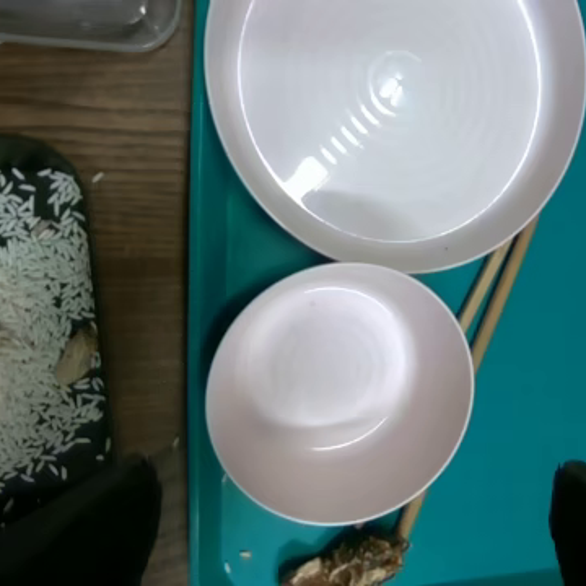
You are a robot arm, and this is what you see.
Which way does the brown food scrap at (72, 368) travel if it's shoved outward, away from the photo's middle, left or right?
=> left
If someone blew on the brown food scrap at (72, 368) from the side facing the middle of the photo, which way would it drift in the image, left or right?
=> left
